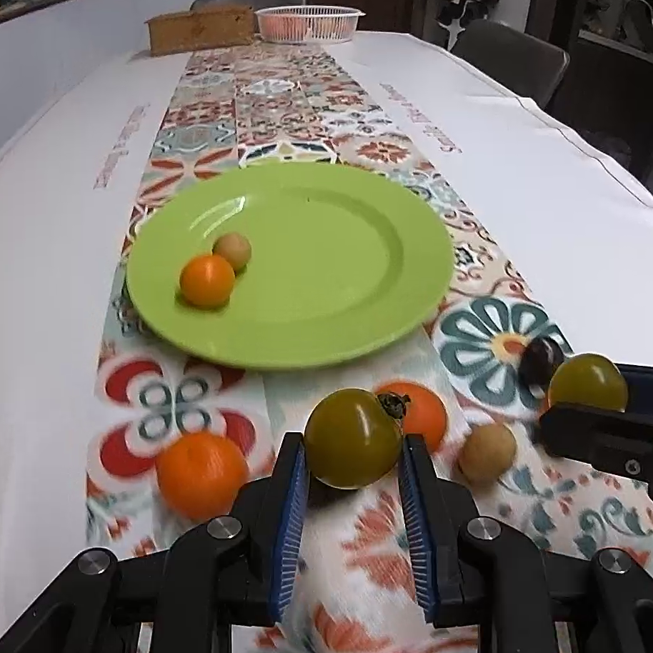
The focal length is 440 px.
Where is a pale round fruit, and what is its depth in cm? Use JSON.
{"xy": [486, 456], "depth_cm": 18.5}
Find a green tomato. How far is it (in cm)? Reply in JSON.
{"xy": [590, 379], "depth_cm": 13.4}
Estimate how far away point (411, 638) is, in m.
0.148
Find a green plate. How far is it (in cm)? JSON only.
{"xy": [351, 260], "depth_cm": 29.6}
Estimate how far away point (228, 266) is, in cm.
25.3
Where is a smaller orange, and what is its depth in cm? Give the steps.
Position in the image: (208, 276)
Edges: (207, 254), (207, 308)
Span in pixels = 308 - 254 = 54 px
True span ≈ 3.2 cm
Depth = focal length * true span / span in pixels = 440 * 3.2 / 54 = 26.1 cm
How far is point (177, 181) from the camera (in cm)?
37.4
